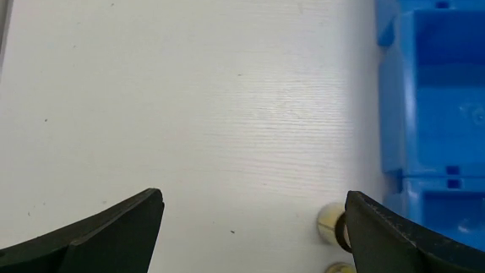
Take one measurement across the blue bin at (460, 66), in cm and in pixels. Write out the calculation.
Real size ≈ 14.9 cm
Opposite edges: (460, 1), (460, 176)
Apparent size = 176 - 1 = 175 px
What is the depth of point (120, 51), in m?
0.412
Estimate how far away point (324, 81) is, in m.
0.391
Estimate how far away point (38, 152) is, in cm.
40.3
